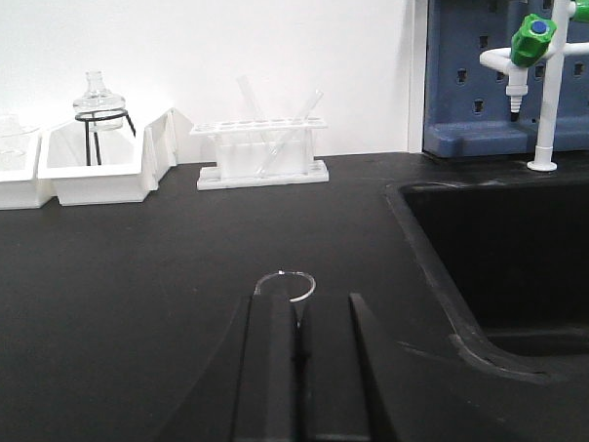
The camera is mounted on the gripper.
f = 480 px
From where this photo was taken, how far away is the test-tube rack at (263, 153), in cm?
About 77.5 cm
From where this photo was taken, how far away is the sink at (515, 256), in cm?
About 74.8 cm
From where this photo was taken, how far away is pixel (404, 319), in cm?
About 40.6 cm
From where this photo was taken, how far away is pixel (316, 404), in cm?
About 8.3 cm
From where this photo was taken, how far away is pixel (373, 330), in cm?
About 10.4 cm
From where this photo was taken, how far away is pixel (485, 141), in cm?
About 79.5 cm
